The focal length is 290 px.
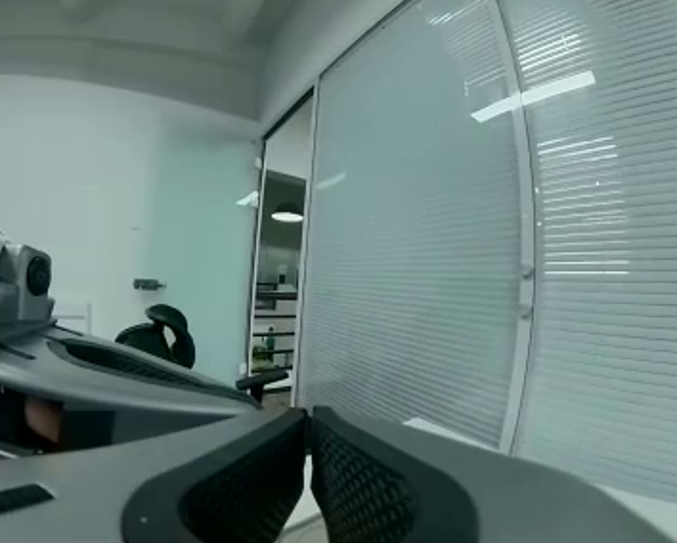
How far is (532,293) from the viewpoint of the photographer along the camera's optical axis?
0.643 meters

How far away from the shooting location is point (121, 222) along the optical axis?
5.885 feet

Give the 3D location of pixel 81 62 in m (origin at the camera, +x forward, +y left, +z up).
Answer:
(1.503, 2.048, 1.714)

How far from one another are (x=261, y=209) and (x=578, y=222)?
2.243 meters

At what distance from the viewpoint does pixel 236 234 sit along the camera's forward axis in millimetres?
2301

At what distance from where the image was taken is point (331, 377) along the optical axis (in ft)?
4.263

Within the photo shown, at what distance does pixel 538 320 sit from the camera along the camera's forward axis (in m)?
0.642

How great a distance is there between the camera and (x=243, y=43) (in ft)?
7.493

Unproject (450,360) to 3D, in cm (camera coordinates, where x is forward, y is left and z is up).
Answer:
(82.8, -33.8, -26.6)

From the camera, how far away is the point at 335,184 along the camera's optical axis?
54.80 inches

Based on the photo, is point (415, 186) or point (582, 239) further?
point (415, 186)

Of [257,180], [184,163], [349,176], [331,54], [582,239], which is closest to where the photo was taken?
[582,239]

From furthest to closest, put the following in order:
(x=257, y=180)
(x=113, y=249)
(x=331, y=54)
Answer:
(x=257, y=180) > (x=113, y=249) > (x=331, y=54)

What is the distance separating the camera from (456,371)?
0.807 meters

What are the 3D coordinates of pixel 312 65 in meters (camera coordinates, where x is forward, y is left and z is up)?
(1.666, 0.151, 1.358)

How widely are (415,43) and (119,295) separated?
236.4 centimetres

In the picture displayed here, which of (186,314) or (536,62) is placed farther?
(186,314)

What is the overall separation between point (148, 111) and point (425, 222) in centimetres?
231.1

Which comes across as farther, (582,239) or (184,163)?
(184,163)

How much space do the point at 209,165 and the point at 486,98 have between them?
2.094 metres

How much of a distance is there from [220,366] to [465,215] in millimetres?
2146

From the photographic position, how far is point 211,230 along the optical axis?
7.159 feet

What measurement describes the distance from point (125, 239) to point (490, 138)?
7.486 feet
